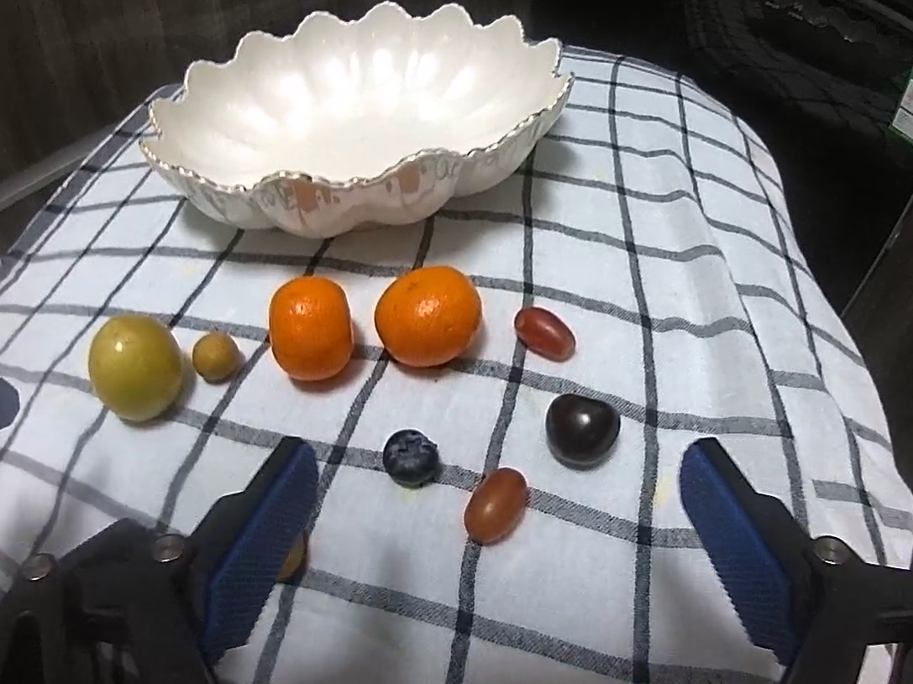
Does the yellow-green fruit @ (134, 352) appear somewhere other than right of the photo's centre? yes
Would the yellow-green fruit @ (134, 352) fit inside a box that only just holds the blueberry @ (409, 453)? no
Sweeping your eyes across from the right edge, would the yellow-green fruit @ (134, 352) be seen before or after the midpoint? after
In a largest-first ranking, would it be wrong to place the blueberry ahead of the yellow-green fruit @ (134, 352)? yes
